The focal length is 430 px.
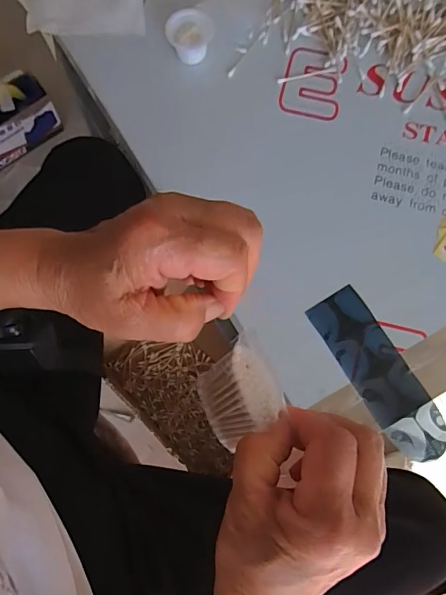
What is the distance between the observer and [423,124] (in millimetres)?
546

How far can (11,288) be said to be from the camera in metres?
0.24

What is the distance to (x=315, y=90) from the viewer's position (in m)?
0.56

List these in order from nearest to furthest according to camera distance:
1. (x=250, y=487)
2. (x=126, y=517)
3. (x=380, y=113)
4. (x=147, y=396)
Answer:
(x=250, y=487) < (x=126, y=517) < (x=380, y=113) < (x=147, y=396)

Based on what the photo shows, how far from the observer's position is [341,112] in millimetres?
553

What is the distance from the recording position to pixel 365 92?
563 mm

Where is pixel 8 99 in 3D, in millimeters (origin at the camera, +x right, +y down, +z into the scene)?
(-437, -385, 966)

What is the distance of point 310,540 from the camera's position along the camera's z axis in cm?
16.7

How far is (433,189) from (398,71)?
0.15m

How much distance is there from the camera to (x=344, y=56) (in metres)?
0.57

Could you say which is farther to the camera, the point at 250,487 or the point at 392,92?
the point at 392,92

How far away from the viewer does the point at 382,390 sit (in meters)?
0.44

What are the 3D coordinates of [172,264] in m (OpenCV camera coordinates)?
(-0.024, -0.012, 0.208)

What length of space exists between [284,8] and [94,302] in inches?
20.55

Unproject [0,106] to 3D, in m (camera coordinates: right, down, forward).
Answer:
(-0.448, -0.366, 0.951)

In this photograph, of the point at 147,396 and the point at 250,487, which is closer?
the point at 250,487

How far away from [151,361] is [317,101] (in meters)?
0.55

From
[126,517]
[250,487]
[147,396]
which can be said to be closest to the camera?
[250,487]

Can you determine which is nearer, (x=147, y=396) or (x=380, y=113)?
(x=380, y=113)

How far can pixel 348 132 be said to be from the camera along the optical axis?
1.776ft

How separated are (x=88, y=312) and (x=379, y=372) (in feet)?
1.07

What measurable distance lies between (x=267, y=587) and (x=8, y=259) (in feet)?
0.69

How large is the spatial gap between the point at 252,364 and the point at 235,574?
110 mm
